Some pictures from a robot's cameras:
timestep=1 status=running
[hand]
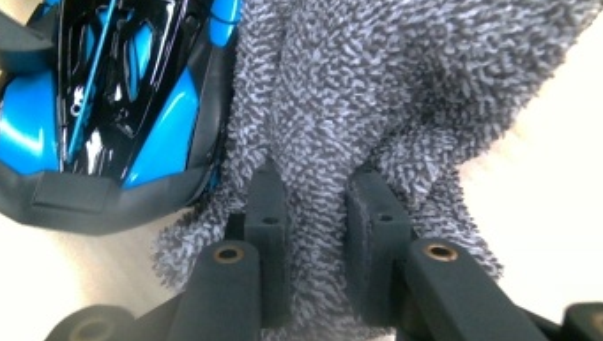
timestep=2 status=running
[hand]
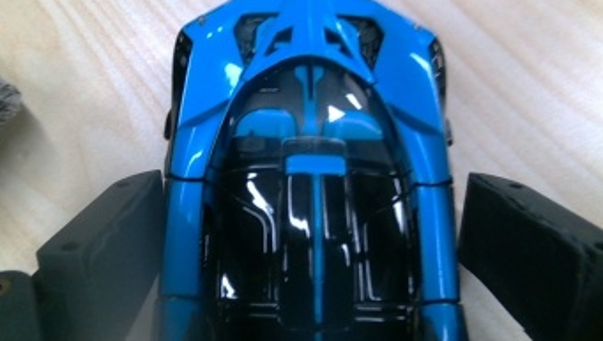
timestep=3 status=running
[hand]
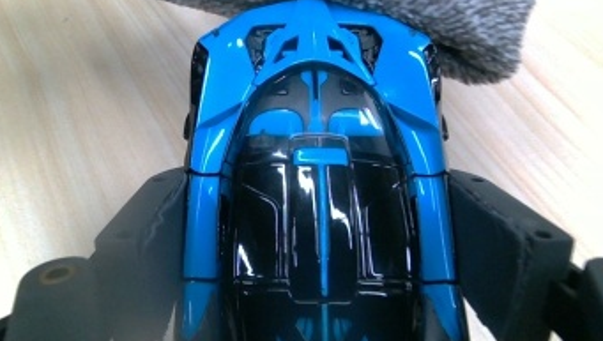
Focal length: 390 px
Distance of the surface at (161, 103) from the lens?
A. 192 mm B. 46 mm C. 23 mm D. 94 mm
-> A.
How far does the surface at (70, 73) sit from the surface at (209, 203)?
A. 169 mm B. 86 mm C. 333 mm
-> A.
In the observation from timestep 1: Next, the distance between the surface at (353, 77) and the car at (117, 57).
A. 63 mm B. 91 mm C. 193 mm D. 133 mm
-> A.
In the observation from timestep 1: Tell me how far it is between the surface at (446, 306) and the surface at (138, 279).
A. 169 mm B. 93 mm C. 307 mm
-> B.
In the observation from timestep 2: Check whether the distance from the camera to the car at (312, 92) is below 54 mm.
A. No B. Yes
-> A.
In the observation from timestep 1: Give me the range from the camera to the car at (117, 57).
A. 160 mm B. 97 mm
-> B.
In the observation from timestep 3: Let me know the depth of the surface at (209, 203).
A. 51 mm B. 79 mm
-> B.
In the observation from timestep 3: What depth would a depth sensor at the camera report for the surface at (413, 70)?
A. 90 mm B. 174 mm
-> A.
